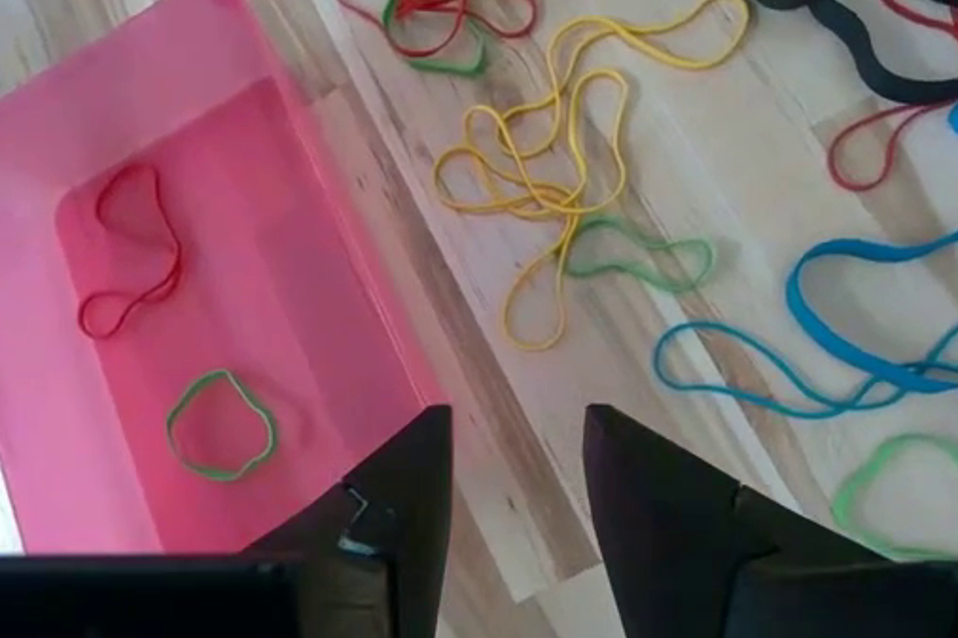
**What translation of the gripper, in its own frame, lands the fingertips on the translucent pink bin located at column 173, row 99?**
7.0 inches to the left, 2.4 inches up, 10.5 inches forward

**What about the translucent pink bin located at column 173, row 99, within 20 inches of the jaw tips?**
yes

